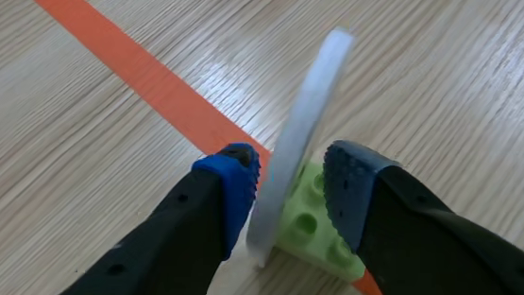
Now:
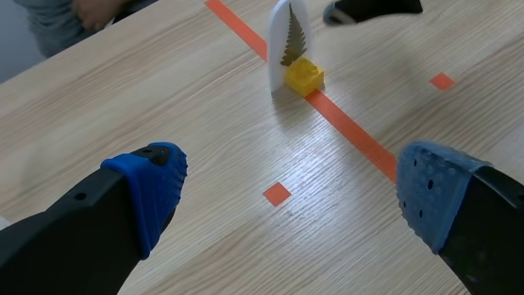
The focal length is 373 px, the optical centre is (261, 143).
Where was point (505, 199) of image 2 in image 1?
on the gripper
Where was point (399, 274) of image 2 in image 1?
out of view
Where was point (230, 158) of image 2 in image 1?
out of view
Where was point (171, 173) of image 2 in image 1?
on the gripper
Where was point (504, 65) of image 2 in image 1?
out of view
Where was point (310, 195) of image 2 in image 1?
out of view
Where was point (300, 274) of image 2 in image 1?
out of view
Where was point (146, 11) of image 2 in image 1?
out of view
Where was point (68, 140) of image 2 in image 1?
out of view
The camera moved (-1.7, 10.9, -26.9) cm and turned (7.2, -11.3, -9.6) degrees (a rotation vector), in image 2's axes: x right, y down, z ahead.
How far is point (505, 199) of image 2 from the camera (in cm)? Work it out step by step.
Match in image 1: it moves with the camera, so can't triangulate
Depth by eye ≈ 8.5 cm
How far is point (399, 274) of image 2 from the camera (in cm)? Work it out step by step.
Match in image 1: out of view, so can't triangulate
Depth by eye ≈ 30.0 cm
